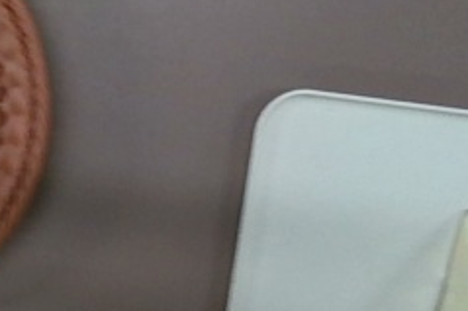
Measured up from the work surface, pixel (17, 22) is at 5.9 centimetres.
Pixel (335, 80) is 0.0 centimetres above the work surface.
